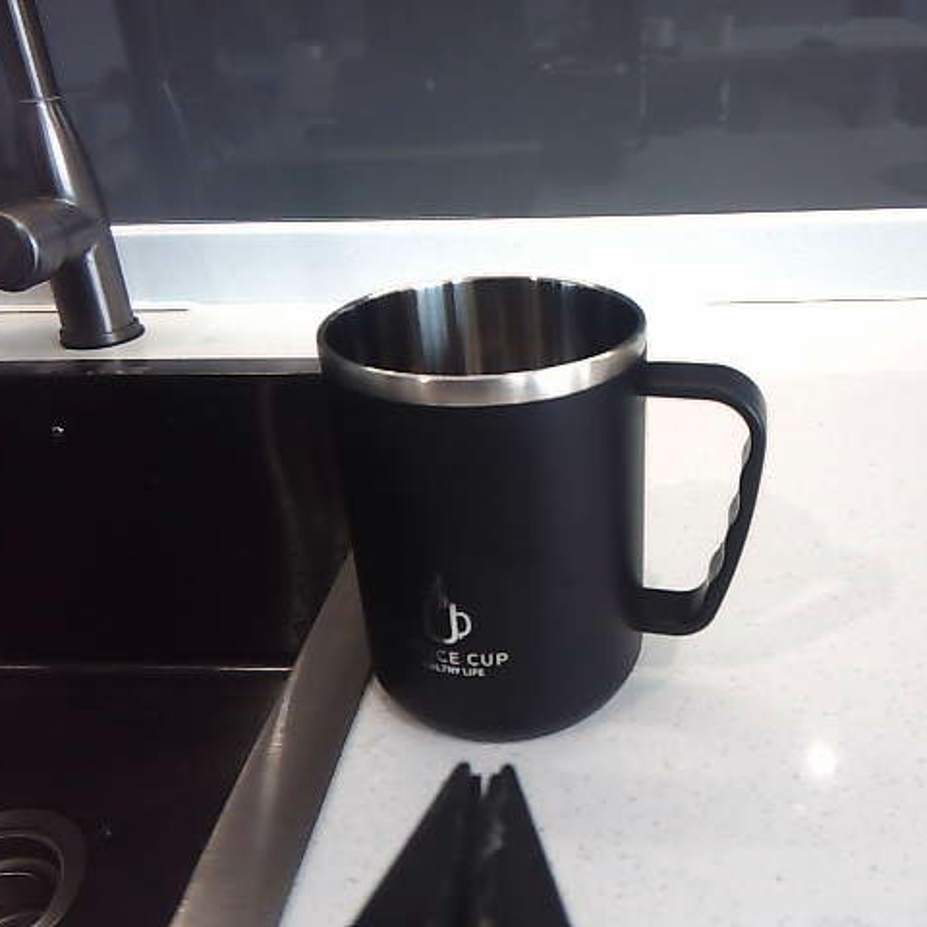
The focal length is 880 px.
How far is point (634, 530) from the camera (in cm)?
23.6
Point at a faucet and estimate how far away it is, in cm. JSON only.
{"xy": [55, 236], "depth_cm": 48.8}
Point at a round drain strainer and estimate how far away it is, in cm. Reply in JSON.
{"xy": [12, 864], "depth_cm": 45.3}
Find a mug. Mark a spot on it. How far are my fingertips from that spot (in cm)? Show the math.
Where the fingertips would meet: pixel (489, 802), depth ≈ 9.6 cm
Mug: pixel (489, 394), depth ≈ 18.9 cm
Forward = object depth - fingertip depth = 18.9 - 9.6 = 9.3 cm
Right of the fingertips ≈ -0.9 cm
Down from the fingertips ≈ -5.1 cm
Straight-line distance = √(forward² + right² + down²) = √(9.3² + (-0.9)² + (-5.1)²) = 10.6 cm
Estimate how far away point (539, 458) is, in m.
0.200
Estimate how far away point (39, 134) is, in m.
0.502
